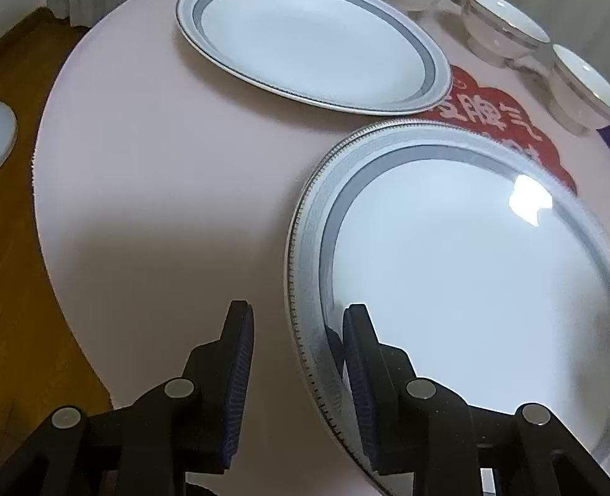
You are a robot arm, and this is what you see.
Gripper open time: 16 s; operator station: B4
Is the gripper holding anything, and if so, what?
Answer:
Nothing yet; its jaws are open
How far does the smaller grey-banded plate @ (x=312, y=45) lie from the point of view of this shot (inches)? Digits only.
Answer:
11.4
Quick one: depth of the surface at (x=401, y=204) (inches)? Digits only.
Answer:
7.1
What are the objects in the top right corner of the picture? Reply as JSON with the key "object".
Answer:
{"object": "white cups or small bowls"}
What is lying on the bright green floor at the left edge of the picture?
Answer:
The floor there is brown, not green, and a pale rounded object is partly visible at the edge.
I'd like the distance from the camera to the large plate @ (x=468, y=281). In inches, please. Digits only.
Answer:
7.1
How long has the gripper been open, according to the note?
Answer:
The gripper open time is 16 s.
